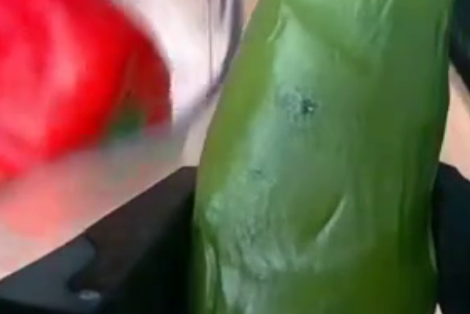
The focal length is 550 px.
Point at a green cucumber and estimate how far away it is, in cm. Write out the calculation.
Pixel: (331, 108)
Edges: (218, 102), (445, 118)
Apparent span = √((445 - 218)² + (118 - 102)²) = 228 px
Physical span ≈ 3.7 cm
Depth = focal length × physical span / apparent span = 550 × 3.7 / 228 = 8.9 cm
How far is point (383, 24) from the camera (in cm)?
8.5
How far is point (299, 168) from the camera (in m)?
0.080
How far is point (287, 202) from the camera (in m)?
0.079
